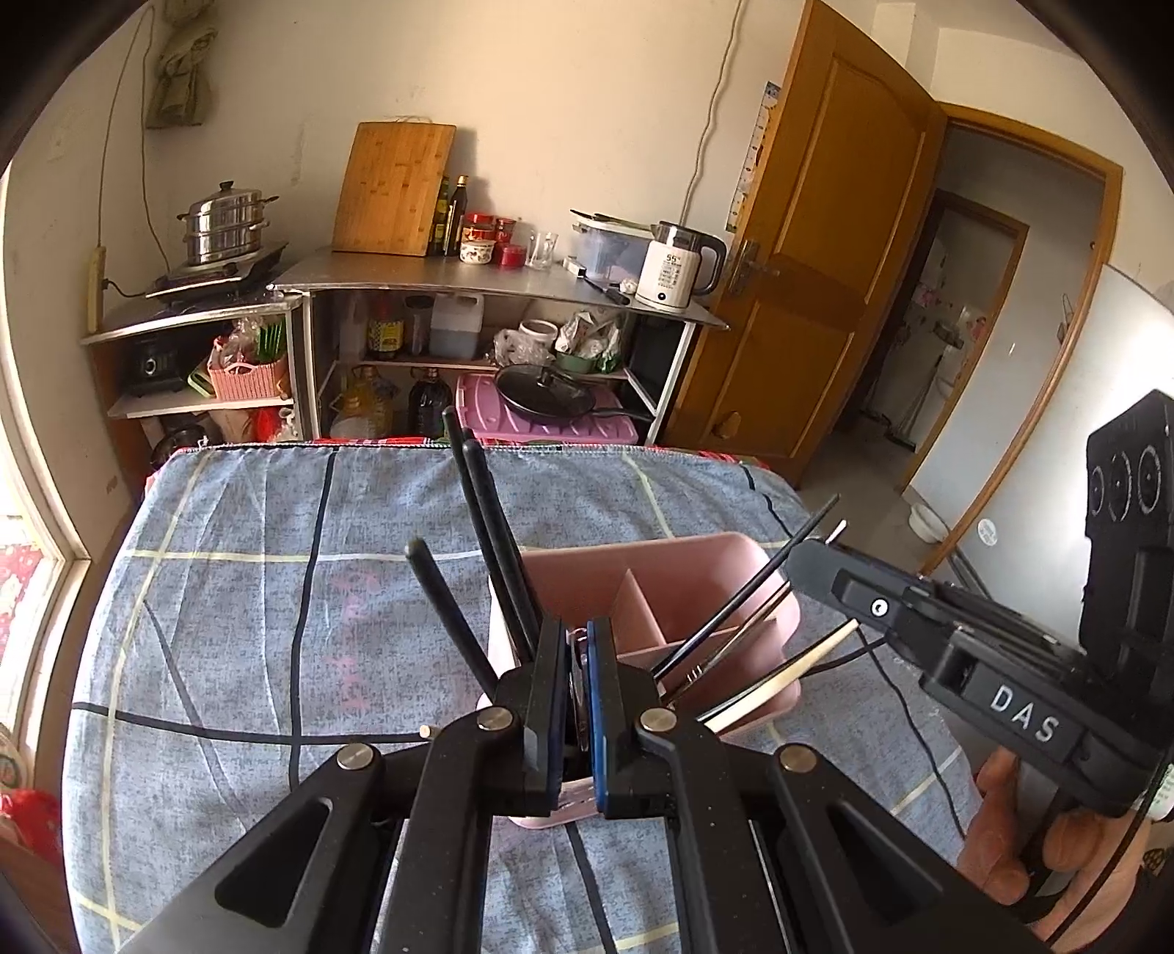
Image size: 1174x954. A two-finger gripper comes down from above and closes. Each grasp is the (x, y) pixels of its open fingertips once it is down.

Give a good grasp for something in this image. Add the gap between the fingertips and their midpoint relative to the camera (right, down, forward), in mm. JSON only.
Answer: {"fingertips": [[409, 661], [470, 597]], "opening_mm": 29, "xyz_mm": [-40, 33, 123]}

